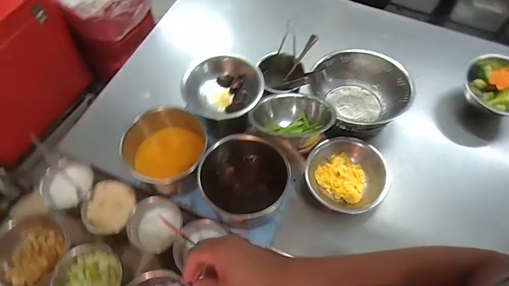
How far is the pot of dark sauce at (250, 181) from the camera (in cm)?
66.4
